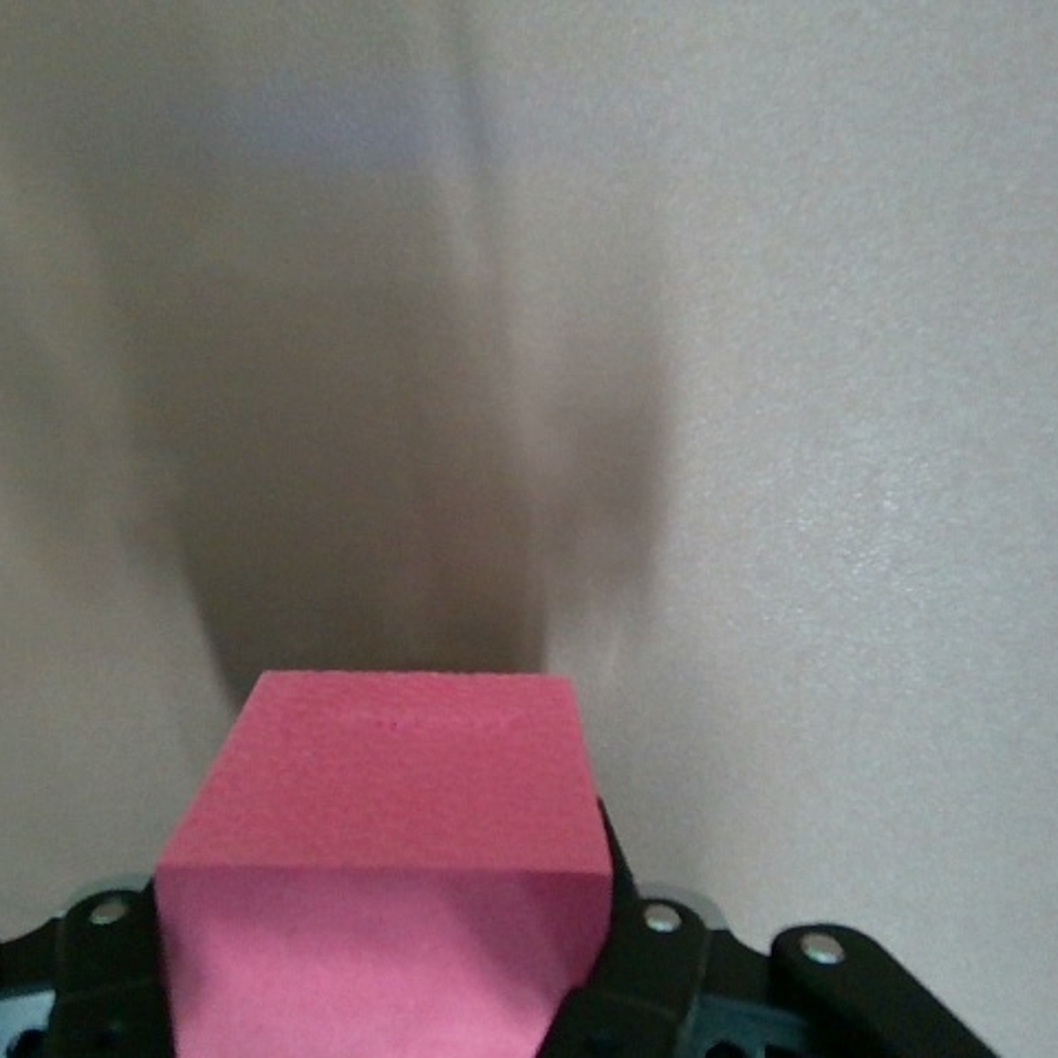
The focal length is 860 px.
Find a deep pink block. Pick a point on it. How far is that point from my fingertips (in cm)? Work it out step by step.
Where the fingertips would meet: at (409, 861), depth ≈ 16.4 cm
Deep pink block: at (384, 876), depth ≈ 10.1 cm
Forward = object depth − fingertip depth = 10.1 − 16.4 = -6.3 cm
Right of the fingertips ≈ 0.1 cm
Down from the fingertips ≈ -2.2 cm
Straight-line distance = √(forward² + right² + down²) = √((-6.3)² + 0.1² + (-2.2)²) = 6.7 cm
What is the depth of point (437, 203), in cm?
15.1
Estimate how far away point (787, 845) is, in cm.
18.8
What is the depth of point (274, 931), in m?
0.104
